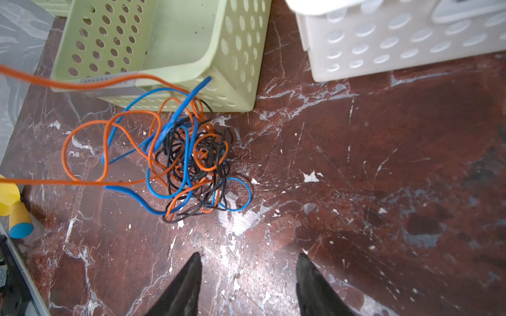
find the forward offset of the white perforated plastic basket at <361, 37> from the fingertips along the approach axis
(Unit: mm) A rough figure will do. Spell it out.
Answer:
Sixty millimetres
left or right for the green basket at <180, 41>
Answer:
Left
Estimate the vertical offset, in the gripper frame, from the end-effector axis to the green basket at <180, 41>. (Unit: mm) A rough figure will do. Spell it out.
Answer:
Up one hundred twelve millimetres
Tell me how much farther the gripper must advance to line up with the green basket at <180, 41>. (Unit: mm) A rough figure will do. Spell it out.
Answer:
Two hundred sixteen millimetres
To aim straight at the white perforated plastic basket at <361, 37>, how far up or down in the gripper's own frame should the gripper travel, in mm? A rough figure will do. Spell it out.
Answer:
Up one hundred millimetres
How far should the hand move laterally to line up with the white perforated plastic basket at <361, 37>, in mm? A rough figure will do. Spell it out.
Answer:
Right sixty-eight millimetres
